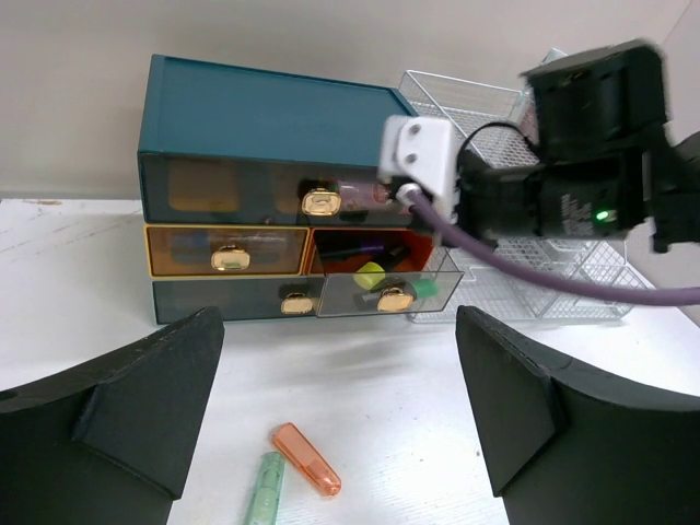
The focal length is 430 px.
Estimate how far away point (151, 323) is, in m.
0.501
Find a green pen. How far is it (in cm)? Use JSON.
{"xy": [268, 486], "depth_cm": 39.2}
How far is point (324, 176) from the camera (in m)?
0.420
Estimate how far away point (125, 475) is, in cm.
8.7
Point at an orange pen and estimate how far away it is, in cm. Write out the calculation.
Location: (288, 438)
Opposite edges: (278, 428), (337, 492)
Size in pixels = √((337 - 278)² + (492 - 428)²) = 87 px
Actual size ≈ 8.3 cm
Depth = focal length · actual size / size in pixels = 430 · 8.3 / 87 = 41.0 cm
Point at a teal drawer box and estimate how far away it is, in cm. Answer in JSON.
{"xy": [244, 147], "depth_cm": 39.6}
